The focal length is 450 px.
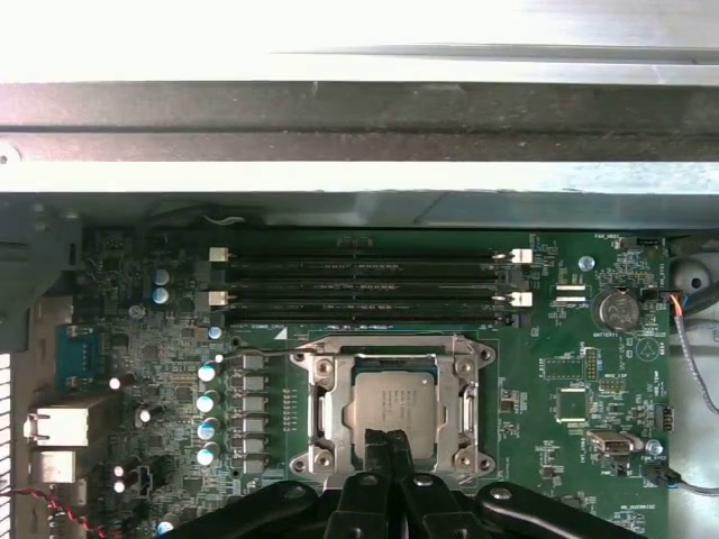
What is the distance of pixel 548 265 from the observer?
22.6 centimetres

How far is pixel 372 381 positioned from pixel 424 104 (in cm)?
16.2

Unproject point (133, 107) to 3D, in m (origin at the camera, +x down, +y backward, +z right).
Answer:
(-0.028, -0.074, -0.038)

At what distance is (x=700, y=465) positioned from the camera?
0.241 m

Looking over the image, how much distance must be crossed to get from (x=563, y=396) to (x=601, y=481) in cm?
4.8

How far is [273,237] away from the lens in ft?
0.732

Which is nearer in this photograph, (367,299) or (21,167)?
(21,167)

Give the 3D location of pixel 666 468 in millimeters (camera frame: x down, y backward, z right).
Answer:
(98, -222, 155)

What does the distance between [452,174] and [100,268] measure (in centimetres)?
20.7

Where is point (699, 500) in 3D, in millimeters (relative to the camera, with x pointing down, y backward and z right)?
(124, -241, 186)

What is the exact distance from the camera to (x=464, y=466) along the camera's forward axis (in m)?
0.218

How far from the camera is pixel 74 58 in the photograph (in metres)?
0.241

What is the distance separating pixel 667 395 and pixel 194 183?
0.832ft

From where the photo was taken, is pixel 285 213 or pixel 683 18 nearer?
pixel 285 213

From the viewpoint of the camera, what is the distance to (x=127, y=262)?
223mm

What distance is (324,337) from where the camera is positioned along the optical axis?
0.223 m

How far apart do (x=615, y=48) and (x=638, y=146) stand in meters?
0.218

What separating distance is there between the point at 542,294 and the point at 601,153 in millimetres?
161

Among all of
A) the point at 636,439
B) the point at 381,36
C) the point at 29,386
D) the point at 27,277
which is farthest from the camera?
the point at 381,36

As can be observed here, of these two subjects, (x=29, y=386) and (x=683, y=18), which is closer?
(x=29, y=386)

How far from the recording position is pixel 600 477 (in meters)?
0.226

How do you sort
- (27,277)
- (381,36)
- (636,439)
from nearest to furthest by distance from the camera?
(27,277), (636,439), (381,36)

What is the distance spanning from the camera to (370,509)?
0.095 metres
